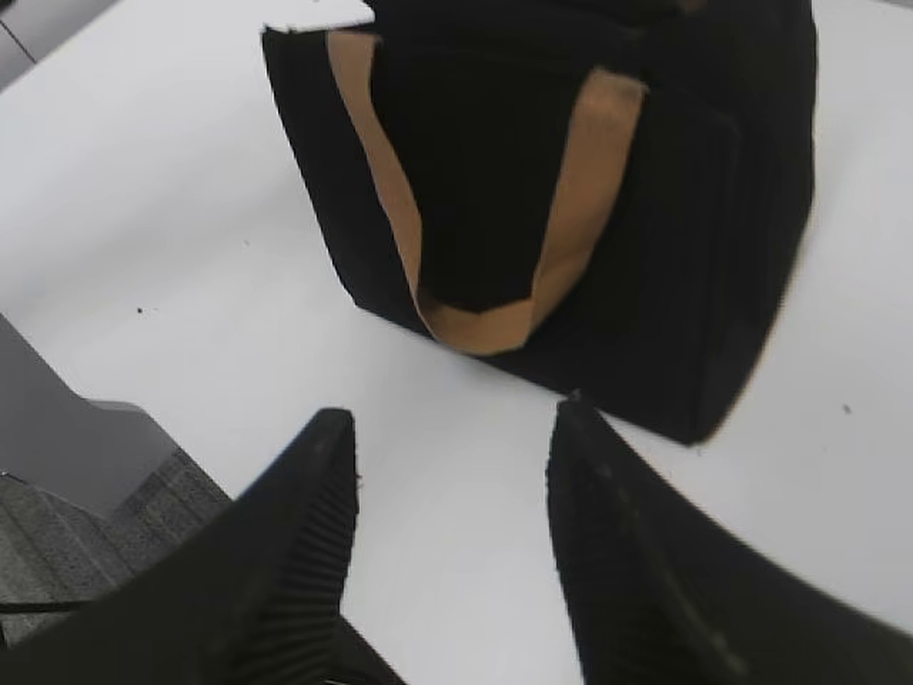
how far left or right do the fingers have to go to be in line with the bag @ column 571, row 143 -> right: 5 cm
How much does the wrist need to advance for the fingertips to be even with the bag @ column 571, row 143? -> about 19 cm
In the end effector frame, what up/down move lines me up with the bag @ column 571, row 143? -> up: 2 cm
